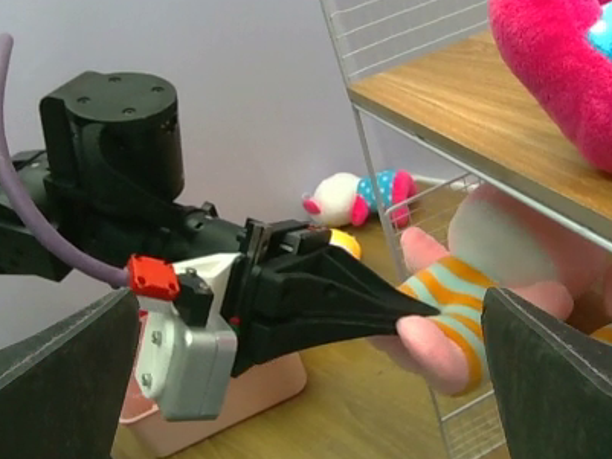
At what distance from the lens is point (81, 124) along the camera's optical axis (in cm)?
30.0

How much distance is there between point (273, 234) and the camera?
0.324m

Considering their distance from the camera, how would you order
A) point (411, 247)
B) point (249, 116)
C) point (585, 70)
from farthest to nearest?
1. point (249, 116)
2. point (411, 247)
3. point (585, 70)

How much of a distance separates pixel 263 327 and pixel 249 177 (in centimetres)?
77.3

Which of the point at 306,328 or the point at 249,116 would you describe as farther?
the point at 249,116

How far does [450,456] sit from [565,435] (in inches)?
22.26

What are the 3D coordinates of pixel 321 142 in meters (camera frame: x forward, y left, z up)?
(1.134, -0.029, 0.164)

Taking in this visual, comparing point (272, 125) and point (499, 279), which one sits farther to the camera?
point (272, 125)

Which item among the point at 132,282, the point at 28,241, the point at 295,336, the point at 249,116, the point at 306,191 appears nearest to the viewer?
the point at 132,282

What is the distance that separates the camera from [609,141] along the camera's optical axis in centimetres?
19.8

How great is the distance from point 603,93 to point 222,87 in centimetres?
85.1

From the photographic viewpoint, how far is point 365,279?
369mm

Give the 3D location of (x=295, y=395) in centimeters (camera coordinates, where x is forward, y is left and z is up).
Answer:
(77.0, 1.3, -21.3)

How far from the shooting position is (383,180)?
1024 mm

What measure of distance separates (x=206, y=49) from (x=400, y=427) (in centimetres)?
64.3

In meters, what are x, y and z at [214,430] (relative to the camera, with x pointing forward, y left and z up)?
(0.755, 0.114, -0.252)

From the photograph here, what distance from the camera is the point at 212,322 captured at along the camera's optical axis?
0.841 feet

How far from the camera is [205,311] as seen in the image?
0.815ft

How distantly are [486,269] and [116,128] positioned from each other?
0.731 ft

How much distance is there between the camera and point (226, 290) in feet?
0.975

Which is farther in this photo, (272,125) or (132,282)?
(272,125)

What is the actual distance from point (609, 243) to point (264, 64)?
893 mm

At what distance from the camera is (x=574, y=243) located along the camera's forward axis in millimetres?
338
